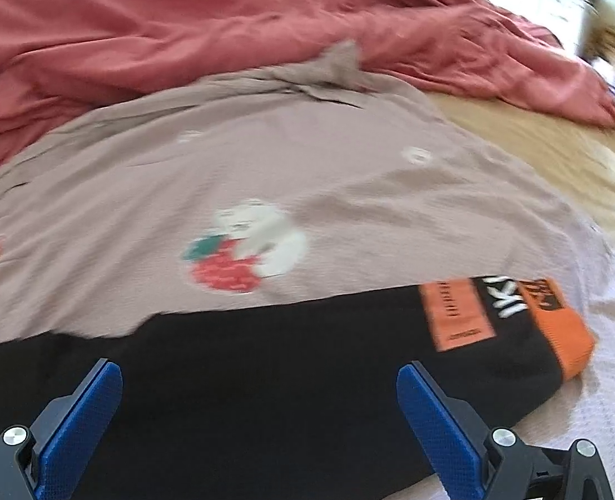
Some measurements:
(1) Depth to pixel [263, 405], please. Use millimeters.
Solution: 173 millimeters
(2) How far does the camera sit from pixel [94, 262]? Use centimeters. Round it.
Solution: 25 centimeters
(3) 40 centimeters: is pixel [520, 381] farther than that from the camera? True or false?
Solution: False
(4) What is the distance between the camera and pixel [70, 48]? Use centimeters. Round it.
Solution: 34 centimeters
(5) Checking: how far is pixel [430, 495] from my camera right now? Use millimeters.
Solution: 138 millimeters
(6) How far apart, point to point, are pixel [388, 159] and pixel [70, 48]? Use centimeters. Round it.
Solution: 47 centimeters
